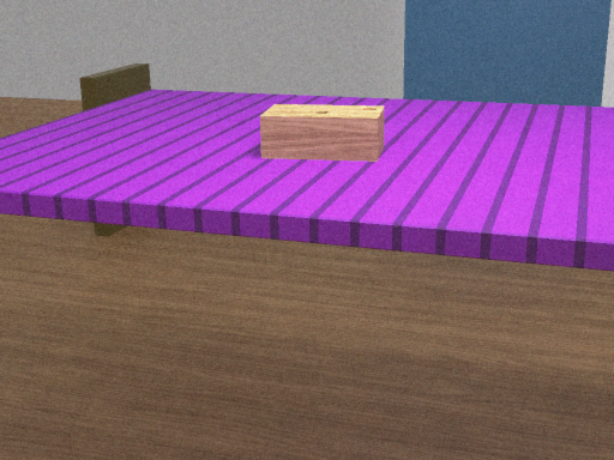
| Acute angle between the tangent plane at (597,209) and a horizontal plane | 0 deg |
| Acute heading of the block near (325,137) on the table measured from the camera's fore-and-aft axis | 79 deg |
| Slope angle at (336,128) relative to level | 90 deg |
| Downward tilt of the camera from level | 18 deg |
